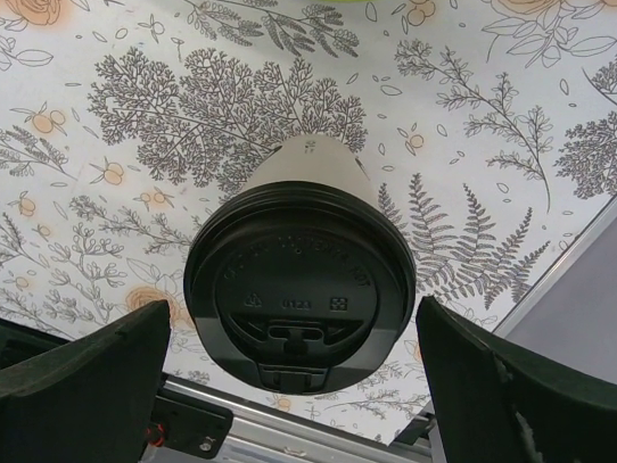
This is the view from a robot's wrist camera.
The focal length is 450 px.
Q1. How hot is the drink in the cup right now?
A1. I can't tell the temperature, or even whether there is a drink inside, from a photo.

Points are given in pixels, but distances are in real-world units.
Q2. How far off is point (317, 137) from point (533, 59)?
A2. It comes to 11.4 centimeters.

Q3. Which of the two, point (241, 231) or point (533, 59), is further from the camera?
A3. I think point (533, 59).

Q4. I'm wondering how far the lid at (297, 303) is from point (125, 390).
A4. I get 6.9 centimeters.

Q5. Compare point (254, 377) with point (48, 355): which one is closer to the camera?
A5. Should be point (48, 355).

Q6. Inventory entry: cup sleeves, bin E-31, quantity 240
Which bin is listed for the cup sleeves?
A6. The cup sleeves are listed in bin E-31.

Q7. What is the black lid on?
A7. A pale disposable cup.

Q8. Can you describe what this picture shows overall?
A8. A disposable cup with a black plastic lid is seen from above, between two dark gripper fingers. Behind it is a pale surface printed with line-drawn ferns, sprigs and orange flowers. Metal edging and some dark hardware show near the bottom.

